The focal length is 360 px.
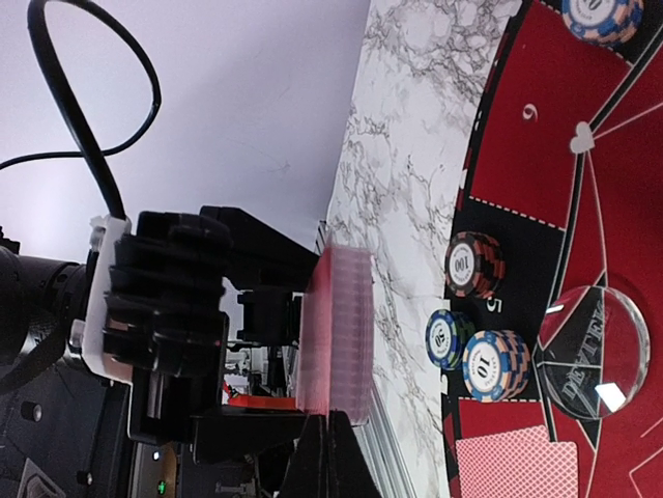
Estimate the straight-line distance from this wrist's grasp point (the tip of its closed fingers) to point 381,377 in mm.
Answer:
285

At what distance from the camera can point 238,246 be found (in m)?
0.149

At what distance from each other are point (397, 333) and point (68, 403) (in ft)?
17.255

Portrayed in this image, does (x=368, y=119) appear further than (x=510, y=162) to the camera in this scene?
Yes

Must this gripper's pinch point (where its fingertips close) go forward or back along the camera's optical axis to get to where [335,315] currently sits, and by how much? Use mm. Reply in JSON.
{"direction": "forward", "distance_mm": 23}

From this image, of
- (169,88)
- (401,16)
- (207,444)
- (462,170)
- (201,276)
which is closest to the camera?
(201,276)

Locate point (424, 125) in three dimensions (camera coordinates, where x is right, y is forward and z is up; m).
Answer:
(0.092, 0.304, 0.110)

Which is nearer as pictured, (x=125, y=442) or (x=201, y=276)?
(x=201, y=276)

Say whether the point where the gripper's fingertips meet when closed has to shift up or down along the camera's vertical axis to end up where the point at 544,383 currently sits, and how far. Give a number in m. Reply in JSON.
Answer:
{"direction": "down", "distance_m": 0.018}

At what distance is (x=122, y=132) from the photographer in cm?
54.0

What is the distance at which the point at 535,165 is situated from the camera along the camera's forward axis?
0.170m

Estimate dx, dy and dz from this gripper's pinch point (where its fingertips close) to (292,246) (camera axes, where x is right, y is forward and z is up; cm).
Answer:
(-1.5, 6.7, 5.2)

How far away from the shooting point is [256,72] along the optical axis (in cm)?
52.2

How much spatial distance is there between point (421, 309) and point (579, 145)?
190 millimetres

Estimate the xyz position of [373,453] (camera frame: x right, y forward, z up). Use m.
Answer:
(0.056, 0.353, -0.232)

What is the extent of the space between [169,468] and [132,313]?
5188mm

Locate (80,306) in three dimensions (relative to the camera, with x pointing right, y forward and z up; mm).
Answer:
(-107, 132, -26)

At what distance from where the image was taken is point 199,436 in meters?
0.118

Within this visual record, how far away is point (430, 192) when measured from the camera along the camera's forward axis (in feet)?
0.949

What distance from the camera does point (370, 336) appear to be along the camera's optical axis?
0.380 feet

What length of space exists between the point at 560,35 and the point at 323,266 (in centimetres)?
17.6

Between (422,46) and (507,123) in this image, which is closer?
(507,123)

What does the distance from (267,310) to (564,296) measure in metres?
0.368

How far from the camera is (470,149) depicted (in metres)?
0.231

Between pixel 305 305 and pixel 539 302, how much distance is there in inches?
4.82

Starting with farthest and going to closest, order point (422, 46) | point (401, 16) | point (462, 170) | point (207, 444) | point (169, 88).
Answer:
point (169, 88)
point (401, 16)
point (422, 46)
point (462, 170)
point (207, 444)

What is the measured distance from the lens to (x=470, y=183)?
0.232 meters
